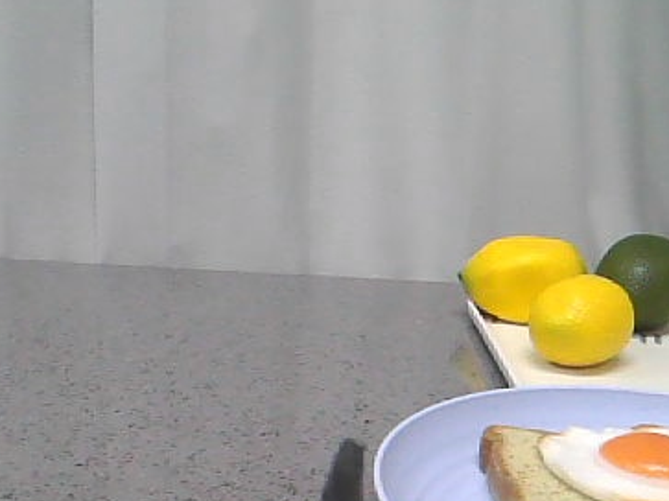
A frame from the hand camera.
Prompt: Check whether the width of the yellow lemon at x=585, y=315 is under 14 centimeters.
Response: yes

